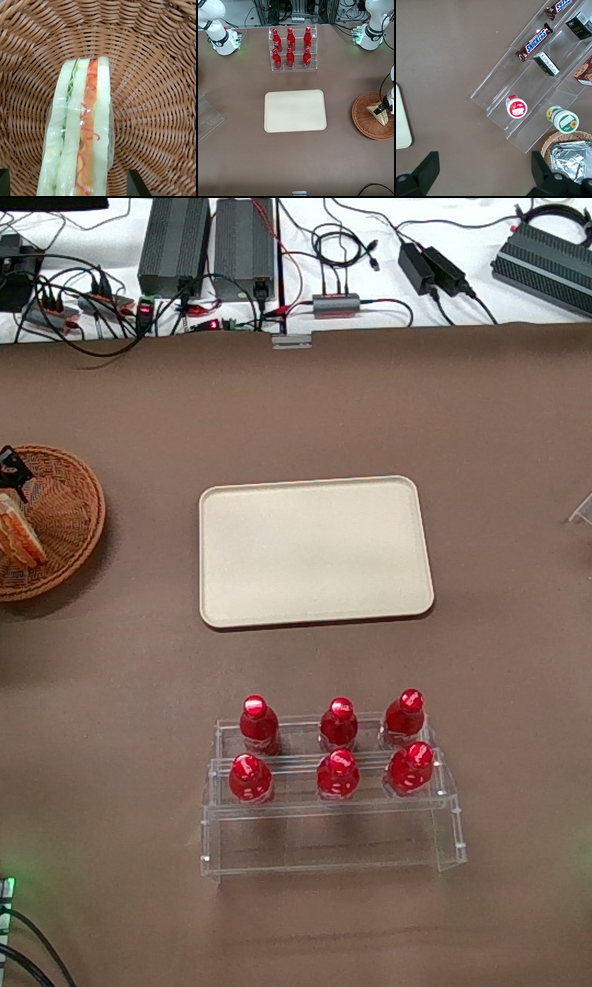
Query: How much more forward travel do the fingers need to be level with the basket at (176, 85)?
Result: 69 millimetres
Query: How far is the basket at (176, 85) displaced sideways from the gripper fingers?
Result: right: 114 millimetres
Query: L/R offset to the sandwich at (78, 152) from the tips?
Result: right: 7 millimetres
